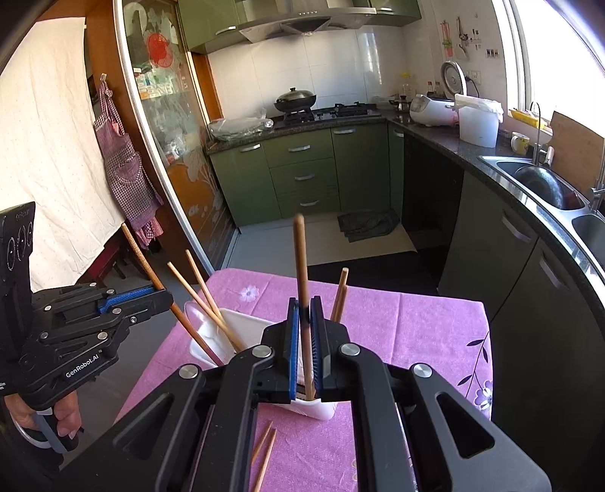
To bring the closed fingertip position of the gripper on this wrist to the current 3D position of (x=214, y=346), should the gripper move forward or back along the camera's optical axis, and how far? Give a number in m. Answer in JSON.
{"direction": "forward", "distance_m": 0.098}

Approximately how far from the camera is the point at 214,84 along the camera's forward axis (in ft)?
5.12

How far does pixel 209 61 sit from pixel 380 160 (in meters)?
1.69

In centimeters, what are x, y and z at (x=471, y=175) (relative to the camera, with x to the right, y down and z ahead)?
(58.3, -25.3, 60.8)

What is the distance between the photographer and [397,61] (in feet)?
4.59

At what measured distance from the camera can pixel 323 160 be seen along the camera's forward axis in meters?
1.53

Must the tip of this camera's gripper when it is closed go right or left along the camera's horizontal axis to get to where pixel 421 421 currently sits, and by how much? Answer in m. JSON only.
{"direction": "right", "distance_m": 0.035}

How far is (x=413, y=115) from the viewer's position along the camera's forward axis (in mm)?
1028

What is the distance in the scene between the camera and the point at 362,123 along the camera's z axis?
1.35 m

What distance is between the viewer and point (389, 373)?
7.1cm

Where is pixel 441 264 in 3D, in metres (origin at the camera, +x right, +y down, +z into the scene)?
(0.695, 0.075, 1.001)

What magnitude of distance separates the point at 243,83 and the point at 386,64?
4.118 feet

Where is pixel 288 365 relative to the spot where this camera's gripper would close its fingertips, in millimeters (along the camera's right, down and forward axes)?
(-5, 4, -54)

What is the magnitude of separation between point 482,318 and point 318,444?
0.33 m

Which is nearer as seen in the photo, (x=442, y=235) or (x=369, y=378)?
(x=369, y=378)

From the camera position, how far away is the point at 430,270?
1.15m

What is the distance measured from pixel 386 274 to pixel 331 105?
1.47 metres

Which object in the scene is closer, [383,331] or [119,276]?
[383,331]

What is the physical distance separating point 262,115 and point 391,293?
1.66m

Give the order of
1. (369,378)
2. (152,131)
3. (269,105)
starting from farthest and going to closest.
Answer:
(269,105)
(152,131)
(369,378)

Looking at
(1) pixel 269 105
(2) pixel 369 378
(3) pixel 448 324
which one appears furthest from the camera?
(1) pixel 269 105

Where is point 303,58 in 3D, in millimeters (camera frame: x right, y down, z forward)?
(24, -1587, 1453)

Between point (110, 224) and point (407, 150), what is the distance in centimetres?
169.6

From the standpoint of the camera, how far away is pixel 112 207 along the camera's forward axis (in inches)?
37.38

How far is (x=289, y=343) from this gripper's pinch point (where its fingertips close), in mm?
43

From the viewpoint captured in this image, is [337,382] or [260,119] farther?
[260,119]

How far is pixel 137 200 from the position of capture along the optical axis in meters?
1.01
